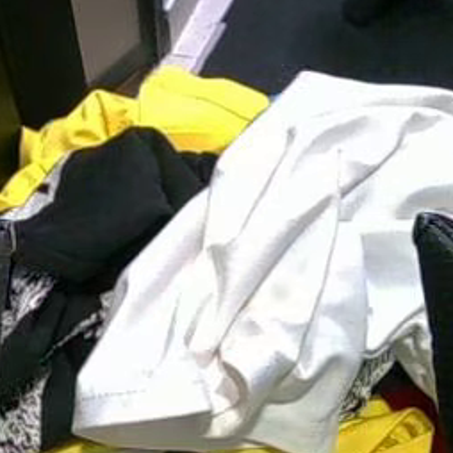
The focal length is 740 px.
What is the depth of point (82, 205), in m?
0.30
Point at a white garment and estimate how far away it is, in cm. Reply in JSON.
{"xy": [279, 280], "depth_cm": 26.9}
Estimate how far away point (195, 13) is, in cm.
143.8
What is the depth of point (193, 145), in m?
0.39
